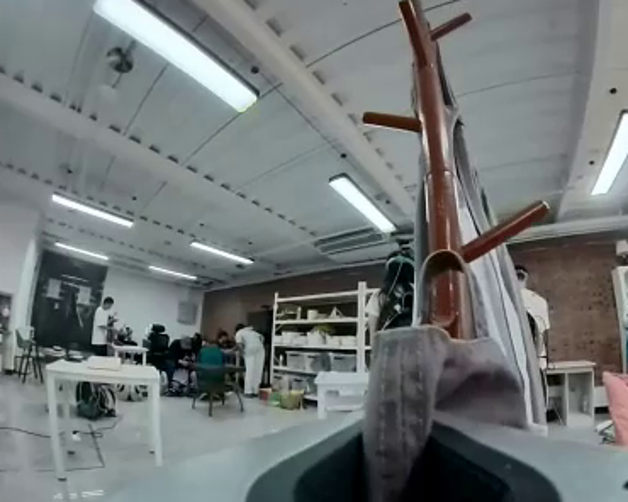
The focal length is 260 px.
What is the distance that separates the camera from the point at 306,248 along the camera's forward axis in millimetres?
4823

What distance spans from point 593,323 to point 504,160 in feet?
7.914

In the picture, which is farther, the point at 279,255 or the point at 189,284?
the point at 189,284

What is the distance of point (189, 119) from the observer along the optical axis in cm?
224.2

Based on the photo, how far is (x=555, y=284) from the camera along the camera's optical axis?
7.725 ft

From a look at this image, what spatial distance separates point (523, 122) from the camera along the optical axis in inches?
62.85

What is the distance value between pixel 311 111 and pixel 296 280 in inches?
148.84

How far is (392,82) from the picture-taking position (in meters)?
1.669

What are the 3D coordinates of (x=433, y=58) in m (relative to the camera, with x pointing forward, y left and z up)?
(0.295, -0.145, 0.278)

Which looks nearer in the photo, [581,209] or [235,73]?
[235,73]

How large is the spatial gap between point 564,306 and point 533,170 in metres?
1.854

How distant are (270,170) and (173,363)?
3.676 m

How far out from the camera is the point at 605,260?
195.4 centimetres

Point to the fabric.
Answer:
(420, 380)

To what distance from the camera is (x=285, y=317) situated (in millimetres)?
4583

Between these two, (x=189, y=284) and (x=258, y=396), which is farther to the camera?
(x=189, y=284)

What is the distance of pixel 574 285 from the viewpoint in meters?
2.173

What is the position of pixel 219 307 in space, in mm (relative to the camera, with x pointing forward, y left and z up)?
(6490, 2391, -1359)
